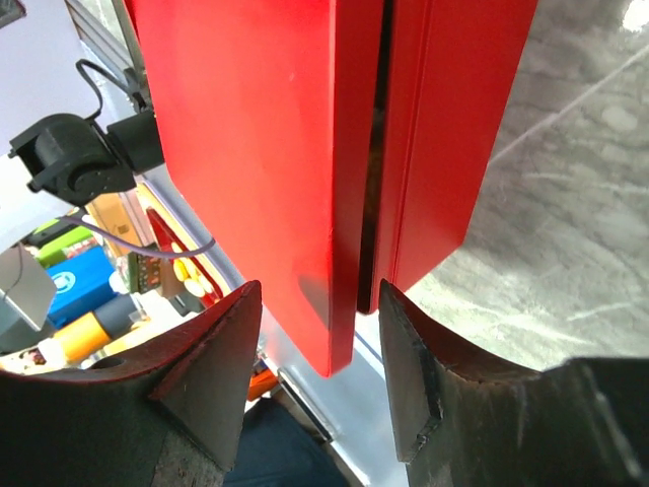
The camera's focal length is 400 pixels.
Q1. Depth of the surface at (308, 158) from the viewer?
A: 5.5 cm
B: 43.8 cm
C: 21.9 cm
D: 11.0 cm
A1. D

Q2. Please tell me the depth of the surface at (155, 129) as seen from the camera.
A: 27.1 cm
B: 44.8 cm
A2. B

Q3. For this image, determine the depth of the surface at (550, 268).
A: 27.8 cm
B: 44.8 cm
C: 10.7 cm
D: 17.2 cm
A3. D

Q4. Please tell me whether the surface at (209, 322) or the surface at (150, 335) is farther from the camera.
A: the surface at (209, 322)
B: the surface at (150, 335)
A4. B

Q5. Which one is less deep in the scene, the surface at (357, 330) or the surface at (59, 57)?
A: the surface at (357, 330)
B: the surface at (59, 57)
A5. A

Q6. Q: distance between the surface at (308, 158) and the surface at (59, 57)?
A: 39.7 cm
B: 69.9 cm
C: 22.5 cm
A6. B

